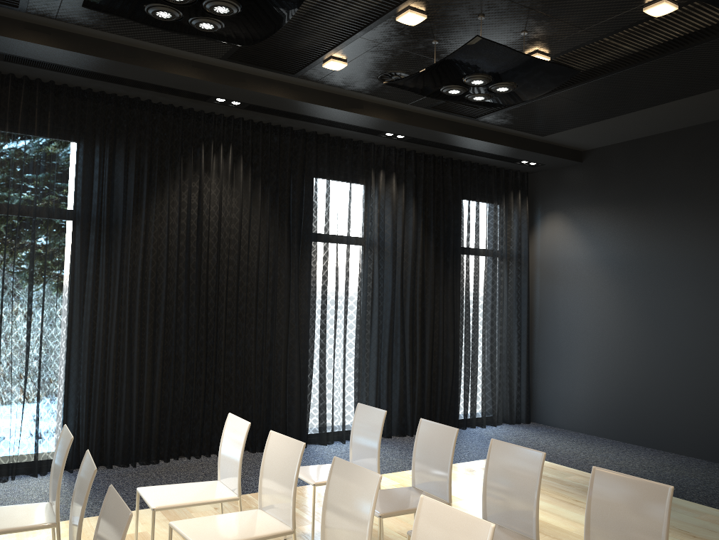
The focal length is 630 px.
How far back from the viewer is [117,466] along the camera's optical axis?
5.80 m

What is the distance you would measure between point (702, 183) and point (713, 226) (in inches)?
20.0

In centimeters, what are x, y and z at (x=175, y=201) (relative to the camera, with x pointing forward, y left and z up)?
(621, 181, 67)

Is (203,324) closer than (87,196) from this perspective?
No

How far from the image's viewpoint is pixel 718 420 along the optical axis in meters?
6.67

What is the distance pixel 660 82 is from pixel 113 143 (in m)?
5.07

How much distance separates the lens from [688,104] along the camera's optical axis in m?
6.36

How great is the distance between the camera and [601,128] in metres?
7.27

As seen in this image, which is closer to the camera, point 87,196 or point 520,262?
point 87,196

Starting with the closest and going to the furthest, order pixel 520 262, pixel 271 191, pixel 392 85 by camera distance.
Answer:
pixel 392 85, pixel 271 191, pixel 520 262

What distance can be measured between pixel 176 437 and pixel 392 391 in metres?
2.61

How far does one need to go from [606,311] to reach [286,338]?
159 inches

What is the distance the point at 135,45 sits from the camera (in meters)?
5.24

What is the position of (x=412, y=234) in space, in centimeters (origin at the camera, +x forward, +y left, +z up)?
(765, -64, 43)

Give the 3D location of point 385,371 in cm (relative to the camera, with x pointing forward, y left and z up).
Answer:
(739, -31, -119)

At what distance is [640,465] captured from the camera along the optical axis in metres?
6.46

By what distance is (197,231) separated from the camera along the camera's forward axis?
6235mm

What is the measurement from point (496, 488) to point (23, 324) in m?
4.22

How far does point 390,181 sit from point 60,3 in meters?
4.03

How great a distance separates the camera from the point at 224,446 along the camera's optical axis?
3858 millimetres

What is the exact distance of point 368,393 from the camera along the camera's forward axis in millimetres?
7204

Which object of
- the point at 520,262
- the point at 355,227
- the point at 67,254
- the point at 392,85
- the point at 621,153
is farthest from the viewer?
the point at 520,262

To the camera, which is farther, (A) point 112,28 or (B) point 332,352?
(B) point 332,352
